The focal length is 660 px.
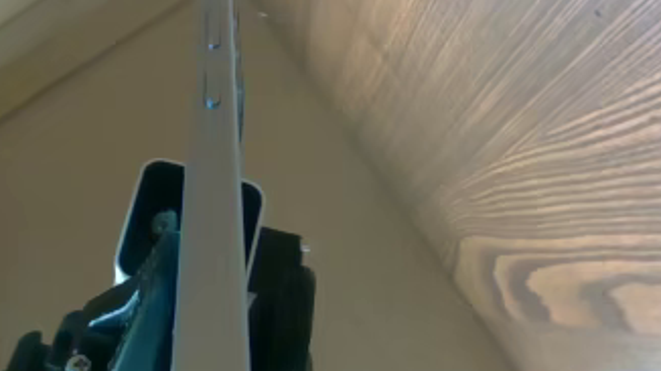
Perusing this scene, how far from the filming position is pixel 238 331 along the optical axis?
3.05 inches

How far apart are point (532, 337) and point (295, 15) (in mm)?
419

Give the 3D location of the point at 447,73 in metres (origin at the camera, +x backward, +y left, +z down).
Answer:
(-0.509, -0.081, -0.081)

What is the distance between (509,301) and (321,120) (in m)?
0.30

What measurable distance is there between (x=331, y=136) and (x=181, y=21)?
0.24 meters

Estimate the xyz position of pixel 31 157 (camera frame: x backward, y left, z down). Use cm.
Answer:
(-80.1, 38.7, -3.8)

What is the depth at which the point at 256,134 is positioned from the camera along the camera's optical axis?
0.81 meters

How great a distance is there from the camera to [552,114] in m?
0.42

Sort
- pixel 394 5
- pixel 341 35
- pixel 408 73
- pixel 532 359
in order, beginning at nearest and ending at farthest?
pixel 394 5, pixel 408 73, pixel 341 35, pixel 532 359

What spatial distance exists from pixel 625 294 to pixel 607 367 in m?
0.13

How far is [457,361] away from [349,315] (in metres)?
0.13

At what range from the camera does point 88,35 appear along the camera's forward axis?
2.700 ft

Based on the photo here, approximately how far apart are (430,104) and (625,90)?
223 mm

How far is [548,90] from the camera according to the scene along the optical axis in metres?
0.41

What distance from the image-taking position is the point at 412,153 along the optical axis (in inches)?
26.75

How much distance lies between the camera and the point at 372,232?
0.81m

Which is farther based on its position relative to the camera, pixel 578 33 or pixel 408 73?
pixel 408 73

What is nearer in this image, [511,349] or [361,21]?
[361,21]

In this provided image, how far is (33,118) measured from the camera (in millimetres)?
807

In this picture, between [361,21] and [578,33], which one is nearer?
[578,33]

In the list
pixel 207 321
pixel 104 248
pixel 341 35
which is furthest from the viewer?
pixel 104 248

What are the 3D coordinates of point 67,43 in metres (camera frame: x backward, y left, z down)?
(-0.819, 0.342, -0.187)

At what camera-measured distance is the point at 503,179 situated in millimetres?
535
